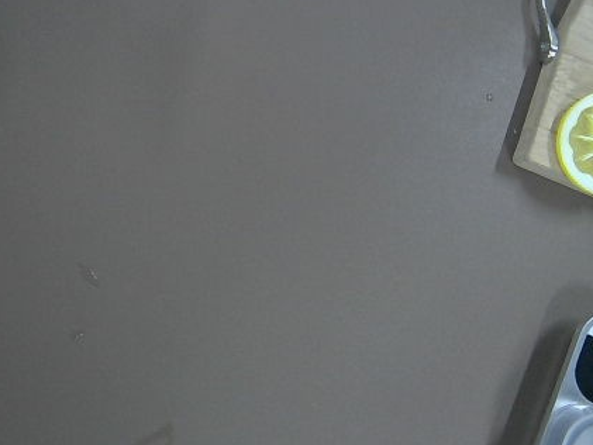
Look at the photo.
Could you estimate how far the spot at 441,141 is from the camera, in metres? Roughly 0.369 metres.
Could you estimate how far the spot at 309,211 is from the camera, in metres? Roughly 0.351 metres.
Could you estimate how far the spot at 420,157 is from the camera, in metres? Roughly 0.366 metres.
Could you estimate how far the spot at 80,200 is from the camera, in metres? Roughly 0.327 metres.
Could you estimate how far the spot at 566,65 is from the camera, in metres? Roughly 0.370 metres.
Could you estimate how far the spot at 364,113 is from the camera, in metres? Roughly 0.360 metres.
